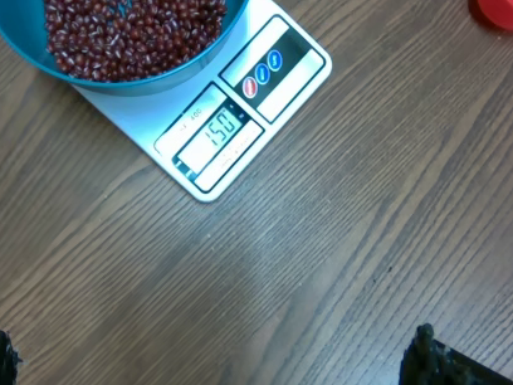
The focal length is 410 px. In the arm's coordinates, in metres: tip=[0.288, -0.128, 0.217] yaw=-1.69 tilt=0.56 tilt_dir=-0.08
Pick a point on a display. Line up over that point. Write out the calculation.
Display: at (225, 125)
Going straight down, the gripper lands at: (220, 283)
Offset right in the image ≈ 0.003 m
Offset up in the image ≈ 0.121 m
Image right, in the arm's axes = (cos(yaw), sin(yaw)) = (cos(-1.69), sin(-1.69)) = (-0.119, -0.993)
Image up, in the arm's axes = (-sin(yaw), cos(yaw)) = (0.993, -0.119)
Move = offset right × image right + offset up × image up = 0.003 × (-0.119, -0.993) + 0.121 × (0.993, -0.119) = (0.120, -0.017) m
Goal = tip + move = (0.288, -0.128) + (0.120, -0.017) = (0.408, -0.145) m
Length of the move = √(0.120² + (-0.017)²) = 0.121 m
Lined up to begin with (within 0.02 m)? 0.121 ≥ 0.02, so no
